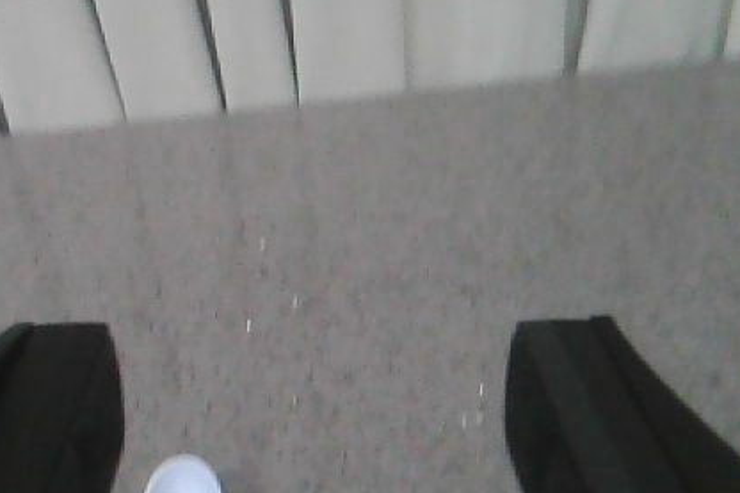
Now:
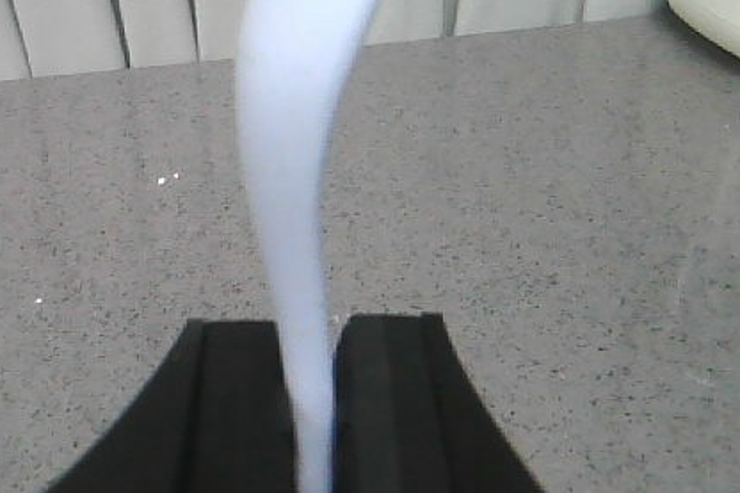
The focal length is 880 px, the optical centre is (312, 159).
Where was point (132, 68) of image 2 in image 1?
[229, 114]
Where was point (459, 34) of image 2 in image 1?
[583, 75]
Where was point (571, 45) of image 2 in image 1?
[711, 85]
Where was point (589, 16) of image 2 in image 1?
[731, 55]
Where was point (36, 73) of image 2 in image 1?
[131, 119]
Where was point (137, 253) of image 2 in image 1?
[239, 330]
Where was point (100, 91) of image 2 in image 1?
[197, 137]
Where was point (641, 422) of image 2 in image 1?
out of view
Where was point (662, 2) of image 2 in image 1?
out of view
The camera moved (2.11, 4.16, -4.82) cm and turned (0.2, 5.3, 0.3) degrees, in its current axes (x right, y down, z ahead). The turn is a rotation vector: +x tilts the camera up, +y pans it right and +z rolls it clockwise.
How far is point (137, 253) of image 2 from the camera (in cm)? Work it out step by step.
In image 1: (239, 330)
Lens distortion: small
Without the rotation = (239, 330) rotated by (-0.2, -5.3, -0.3) degrees = (157, 336)
Shift in y = 336 - 253 = 83 px
Pixels from centre = 336 - 159 = 177 px
Depth = (focal length × move down - pixels from centre × move ahead) / shift = (880 × 4.16 - 177 × (-4.82)) / 83 = (3660.8 - (-853.14)) / 83 = 4513.94 / 83 = 54.4 cm
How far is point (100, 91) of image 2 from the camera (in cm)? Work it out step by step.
In image 1: (197, 137)
Lens distortion: small
Without the rotation = (197, 137) rotated by (-0.2, -5.3, -0.3) degrees = (113, 141)
Shift in y = 141 - 91 = 50 px
Pixels from centre = 141 - 159 = -18 px
Depth = (focal length × move down - pixels from centre × move ahead) / shift = (880 × 4.16 - (-18) × (-4.82)) / 50 = (3660.8 - 86.76) / 50 = 3574.04 / 50 = 71.5 cm
